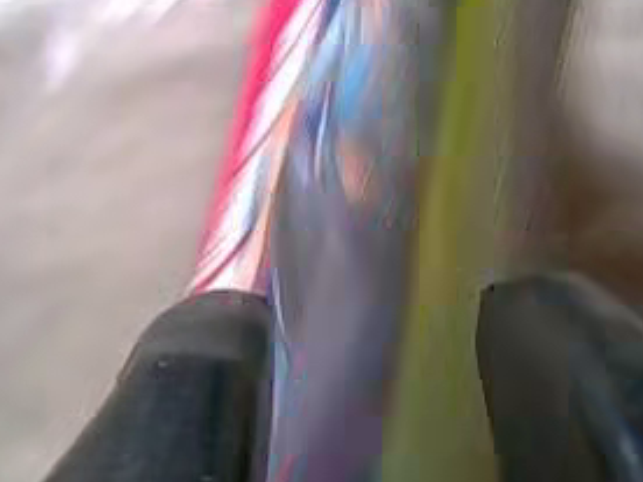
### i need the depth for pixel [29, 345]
About 27.1 cm.

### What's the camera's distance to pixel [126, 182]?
Estimated at 28.7 cm.

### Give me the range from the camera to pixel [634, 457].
Close to 6.5 cm.

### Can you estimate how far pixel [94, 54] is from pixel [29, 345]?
I'd say 10.1 cm.

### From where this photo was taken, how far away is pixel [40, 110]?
Roughly 30.6 cm.

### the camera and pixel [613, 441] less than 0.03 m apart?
No.

